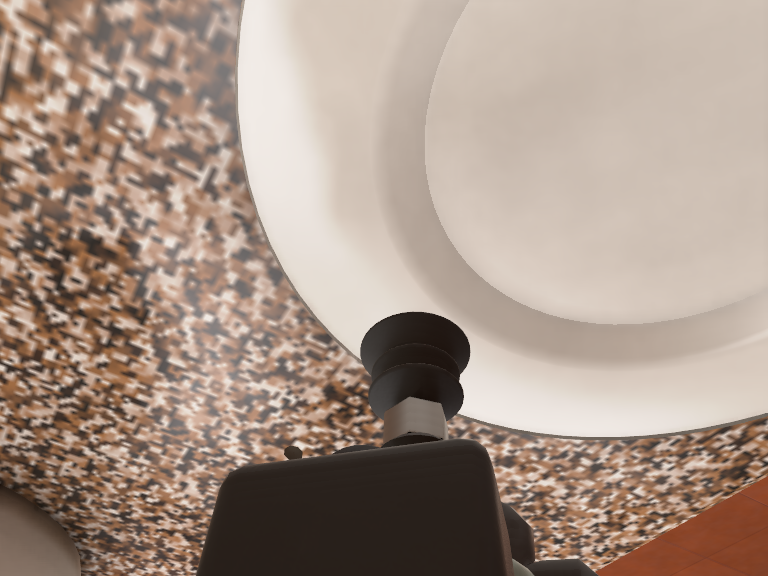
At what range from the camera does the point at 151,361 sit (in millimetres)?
255

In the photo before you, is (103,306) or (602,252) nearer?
(602,252)

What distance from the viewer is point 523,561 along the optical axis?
91 mm

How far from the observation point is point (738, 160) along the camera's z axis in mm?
184

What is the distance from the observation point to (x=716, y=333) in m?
0.22

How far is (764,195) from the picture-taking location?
0.19 meters

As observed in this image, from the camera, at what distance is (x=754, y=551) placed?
212.3 centimetres

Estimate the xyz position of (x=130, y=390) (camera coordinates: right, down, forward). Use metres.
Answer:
(-0.114, 0.046, 0.267)

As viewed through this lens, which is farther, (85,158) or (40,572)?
(40,572)

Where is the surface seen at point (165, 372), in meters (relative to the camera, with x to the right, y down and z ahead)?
(-0.095, 0.037, 0.259)

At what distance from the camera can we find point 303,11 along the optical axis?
0.15m

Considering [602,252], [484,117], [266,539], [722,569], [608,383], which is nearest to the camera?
[266,539]

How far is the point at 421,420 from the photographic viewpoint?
112 mm

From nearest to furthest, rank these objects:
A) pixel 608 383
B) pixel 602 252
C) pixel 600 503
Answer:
pixel 602 252, pixel 608 383, pixel 600 503

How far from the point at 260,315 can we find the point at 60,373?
10.0 cm

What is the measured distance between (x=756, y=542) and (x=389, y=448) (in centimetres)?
256.0

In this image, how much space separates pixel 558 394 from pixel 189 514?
0.718 feet

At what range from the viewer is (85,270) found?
224 millimetres

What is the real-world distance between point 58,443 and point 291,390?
0.13 meters

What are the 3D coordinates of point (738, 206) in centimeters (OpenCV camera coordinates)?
(11.6, -2.7, 19.4)

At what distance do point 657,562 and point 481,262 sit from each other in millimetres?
2433

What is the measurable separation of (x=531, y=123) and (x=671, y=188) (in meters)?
0.05

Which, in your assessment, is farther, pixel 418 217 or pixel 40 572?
pixel 40 572
